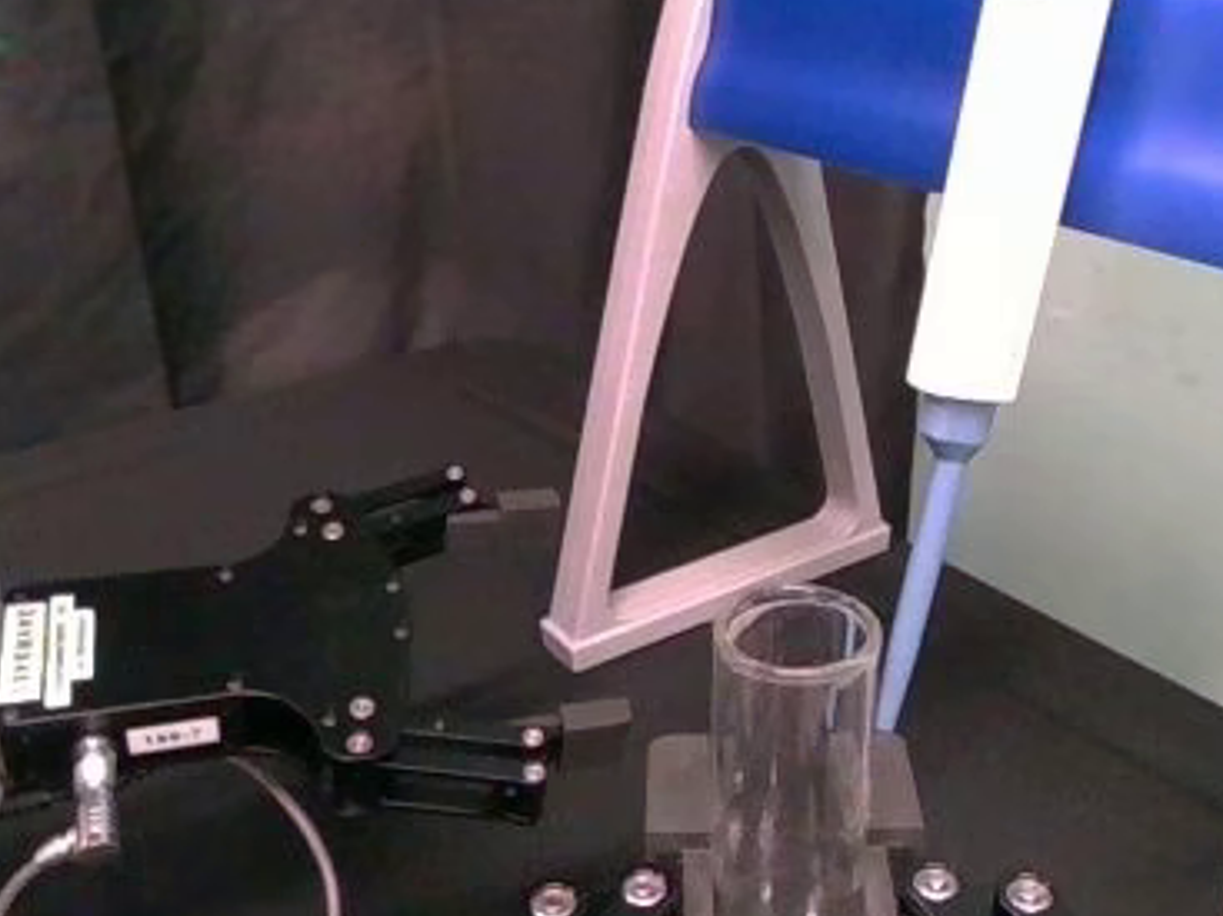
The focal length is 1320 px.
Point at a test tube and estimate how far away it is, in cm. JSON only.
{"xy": [794, 651], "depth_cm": 14.7}
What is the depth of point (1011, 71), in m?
0.313
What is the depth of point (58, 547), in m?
0.618
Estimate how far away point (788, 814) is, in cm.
14.1
